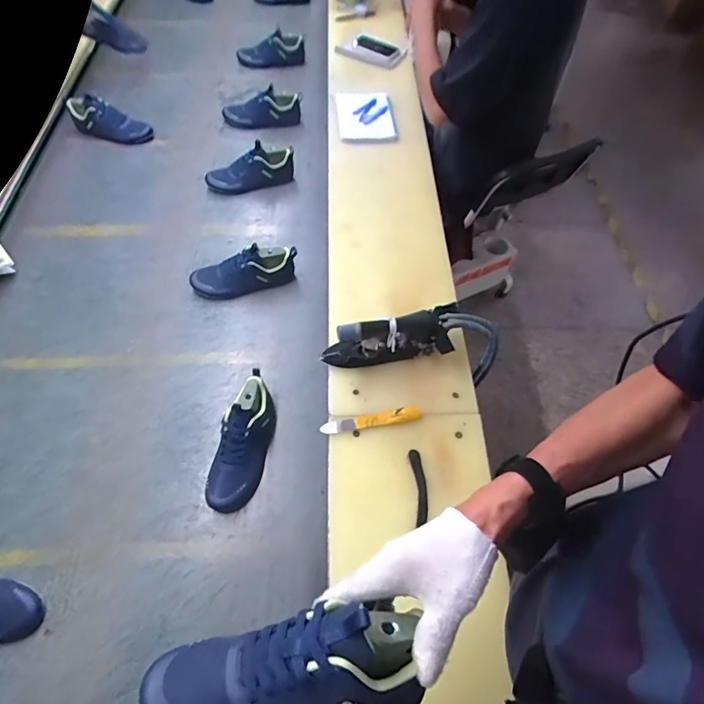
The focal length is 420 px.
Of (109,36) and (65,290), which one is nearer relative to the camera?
(65,290)

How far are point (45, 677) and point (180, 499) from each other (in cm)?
27.9

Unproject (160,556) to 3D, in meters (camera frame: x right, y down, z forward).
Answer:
(-0.308, 0.330, 0.675)

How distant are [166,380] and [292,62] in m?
1.254

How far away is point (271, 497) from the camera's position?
0.720 metres

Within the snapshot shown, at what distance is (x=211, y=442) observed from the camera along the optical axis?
771 mm

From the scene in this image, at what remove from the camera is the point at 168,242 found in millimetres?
1004

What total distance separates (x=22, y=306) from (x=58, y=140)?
584mm

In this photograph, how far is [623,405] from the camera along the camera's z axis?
400mm

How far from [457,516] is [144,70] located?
170.2 cm

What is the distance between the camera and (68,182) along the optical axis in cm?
111.3

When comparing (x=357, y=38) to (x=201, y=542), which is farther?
(x=357, y=38)

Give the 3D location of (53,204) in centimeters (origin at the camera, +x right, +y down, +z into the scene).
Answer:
(-75.3, -37.0, 105.7)

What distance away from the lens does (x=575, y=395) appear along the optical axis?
65.12 inches

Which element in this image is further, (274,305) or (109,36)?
(109,36)

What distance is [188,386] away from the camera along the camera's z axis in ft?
2.676

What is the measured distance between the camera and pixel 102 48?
1.388 meters

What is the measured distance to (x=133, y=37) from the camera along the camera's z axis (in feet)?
4.523

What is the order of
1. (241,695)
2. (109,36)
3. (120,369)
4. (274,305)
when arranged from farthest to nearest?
(109,36)
(274,305)
(120,369)
(241,695)

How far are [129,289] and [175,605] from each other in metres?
0.639

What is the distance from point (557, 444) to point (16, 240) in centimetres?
119.0

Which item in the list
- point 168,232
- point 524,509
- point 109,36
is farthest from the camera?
point 109,36

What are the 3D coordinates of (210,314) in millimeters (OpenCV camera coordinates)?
(-308, -82, 914)
